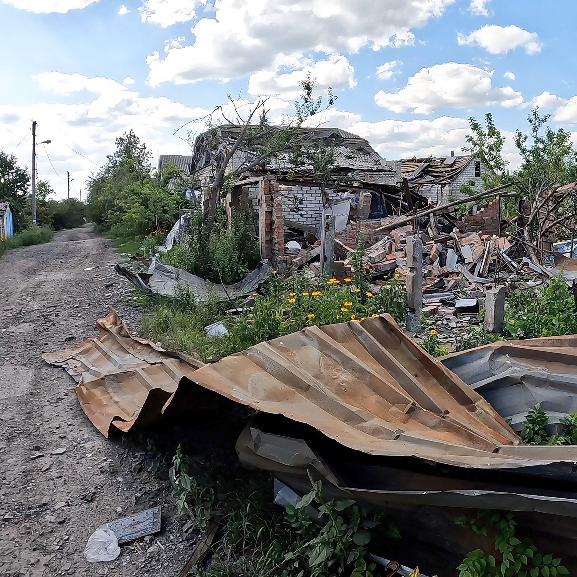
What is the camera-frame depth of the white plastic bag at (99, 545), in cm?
280.5
